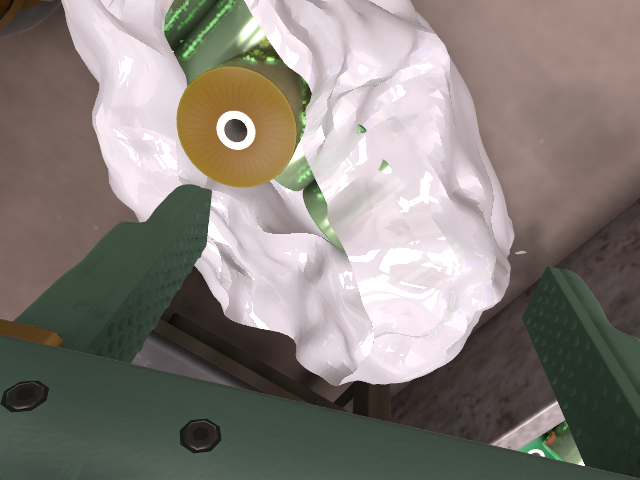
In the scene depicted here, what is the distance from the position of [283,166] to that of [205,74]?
56 mm

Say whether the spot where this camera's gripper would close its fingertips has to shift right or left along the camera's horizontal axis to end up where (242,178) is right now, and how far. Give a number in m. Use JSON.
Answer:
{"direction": "left", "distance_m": 0.055}

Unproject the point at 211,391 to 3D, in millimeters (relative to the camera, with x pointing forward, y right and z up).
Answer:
(63, -14, -19)

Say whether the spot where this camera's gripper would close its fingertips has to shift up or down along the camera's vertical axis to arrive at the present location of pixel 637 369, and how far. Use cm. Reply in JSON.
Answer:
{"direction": "down", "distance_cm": 2.4}

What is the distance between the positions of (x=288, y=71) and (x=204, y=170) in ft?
0.226

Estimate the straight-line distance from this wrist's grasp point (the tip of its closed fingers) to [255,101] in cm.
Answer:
11.7

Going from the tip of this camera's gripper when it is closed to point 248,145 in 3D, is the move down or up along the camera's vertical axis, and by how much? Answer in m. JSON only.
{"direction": "up", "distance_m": 0.051}

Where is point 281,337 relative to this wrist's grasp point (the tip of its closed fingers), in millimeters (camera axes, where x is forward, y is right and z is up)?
(433, -61, -110)

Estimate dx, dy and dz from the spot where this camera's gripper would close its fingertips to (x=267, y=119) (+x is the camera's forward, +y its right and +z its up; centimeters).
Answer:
(8.5, -4.1, 6.2)

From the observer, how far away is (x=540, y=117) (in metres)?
0.441

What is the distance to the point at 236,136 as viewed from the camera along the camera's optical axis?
25.1 centimetres

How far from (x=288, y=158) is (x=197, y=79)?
0.056 m

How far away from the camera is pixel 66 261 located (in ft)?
1.860

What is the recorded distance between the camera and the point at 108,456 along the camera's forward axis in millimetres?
53

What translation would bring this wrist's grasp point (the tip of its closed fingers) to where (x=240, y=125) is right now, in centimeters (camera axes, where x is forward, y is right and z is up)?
(11.3, -5.8, 6.6)

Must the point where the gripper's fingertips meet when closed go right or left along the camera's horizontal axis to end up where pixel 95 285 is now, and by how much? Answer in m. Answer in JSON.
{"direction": "left", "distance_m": 0.059}

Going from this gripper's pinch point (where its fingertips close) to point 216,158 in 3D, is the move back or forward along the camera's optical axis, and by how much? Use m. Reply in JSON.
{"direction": "forward", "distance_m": 0.097}

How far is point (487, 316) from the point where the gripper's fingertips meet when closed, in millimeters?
432

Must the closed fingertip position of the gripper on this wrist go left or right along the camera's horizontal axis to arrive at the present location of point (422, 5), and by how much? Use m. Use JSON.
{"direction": "right", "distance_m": 0.069}

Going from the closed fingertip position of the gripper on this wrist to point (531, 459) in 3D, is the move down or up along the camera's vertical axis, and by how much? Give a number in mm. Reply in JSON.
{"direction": "down", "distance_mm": 24}
